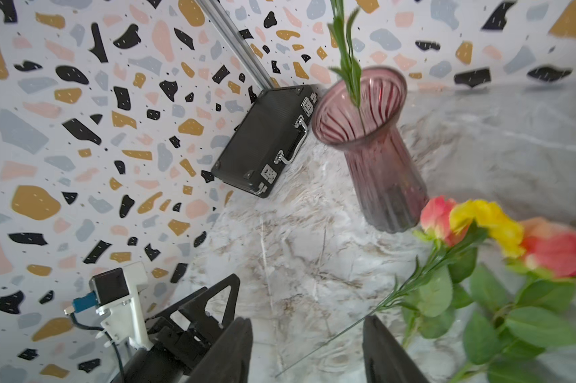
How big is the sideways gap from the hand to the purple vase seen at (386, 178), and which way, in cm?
9.3 cm right
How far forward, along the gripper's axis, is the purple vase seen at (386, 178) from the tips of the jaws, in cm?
19.0 cm
